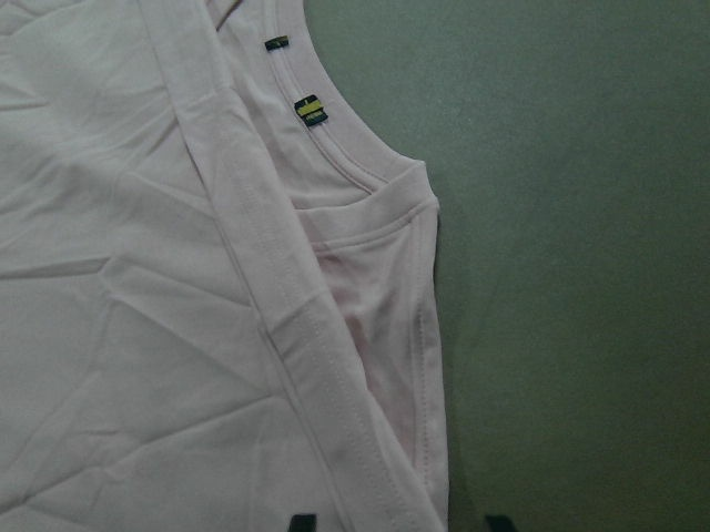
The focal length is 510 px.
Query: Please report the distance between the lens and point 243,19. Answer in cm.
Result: About 28.4 cm
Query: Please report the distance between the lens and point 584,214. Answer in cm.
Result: About 21.1 cm
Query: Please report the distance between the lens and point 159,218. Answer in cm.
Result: About 24.8 cm
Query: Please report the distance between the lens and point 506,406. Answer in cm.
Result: About 19.1 cm
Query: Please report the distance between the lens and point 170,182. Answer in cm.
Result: About 25.4 cm
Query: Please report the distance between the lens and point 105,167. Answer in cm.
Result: About 26.4 cm
